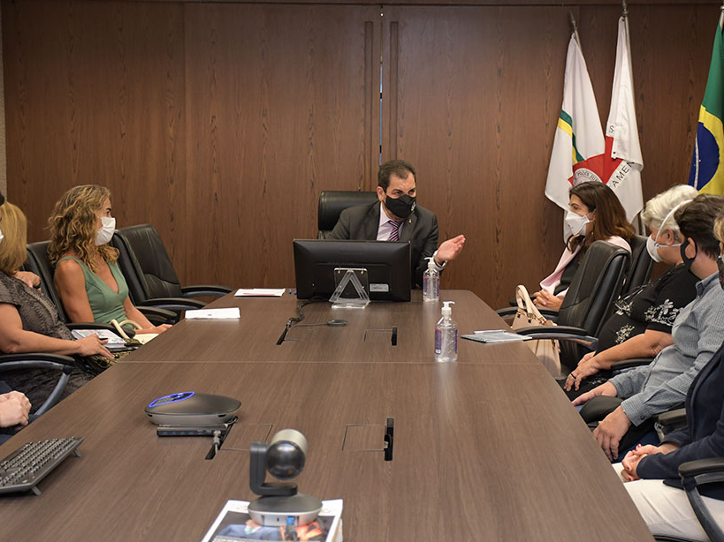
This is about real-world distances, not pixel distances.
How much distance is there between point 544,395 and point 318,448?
2.53 feet

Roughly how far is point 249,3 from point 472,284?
8.59 feet

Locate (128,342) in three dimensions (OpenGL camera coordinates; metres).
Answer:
(-1.03, -0.31, -3.74)

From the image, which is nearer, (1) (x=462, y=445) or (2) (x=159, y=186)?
(1) (x=462, y=445)

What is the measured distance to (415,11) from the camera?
603 cm

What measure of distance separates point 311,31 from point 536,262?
236 cm

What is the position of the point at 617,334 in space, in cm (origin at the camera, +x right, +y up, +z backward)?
(102, -26, -332)

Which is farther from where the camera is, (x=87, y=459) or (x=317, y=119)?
(x=317, y=119)

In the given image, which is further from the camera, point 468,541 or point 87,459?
point 87,459

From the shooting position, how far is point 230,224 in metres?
6.26

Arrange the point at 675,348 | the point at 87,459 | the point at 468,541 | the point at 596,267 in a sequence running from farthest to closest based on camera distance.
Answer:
the point at 596,267, the point at 675,348, the point at 87,459, the point at 468,541

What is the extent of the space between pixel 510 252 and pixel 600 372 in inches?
117

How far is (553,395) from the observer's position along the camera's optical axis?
7.77 feet

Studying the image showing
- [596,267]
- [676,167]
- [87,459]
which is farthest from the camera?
[676,167]

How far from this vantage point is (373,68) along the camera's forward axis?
6.09 metres

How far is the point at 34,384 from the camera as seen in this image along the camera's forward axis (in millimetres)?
3230

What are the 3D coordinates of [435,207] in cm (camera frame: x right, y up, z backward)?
(54, 47, -619)

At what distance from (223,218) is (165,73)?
113cm

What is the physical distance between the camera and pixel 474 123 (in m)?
6.11

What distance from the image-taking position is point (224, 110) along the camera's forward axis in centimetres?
616

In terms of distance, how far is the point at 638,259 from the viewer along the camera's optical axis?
3.77 metres

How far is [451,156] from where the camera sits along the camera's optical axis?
615cm

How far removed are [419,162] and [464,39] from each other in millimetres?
944
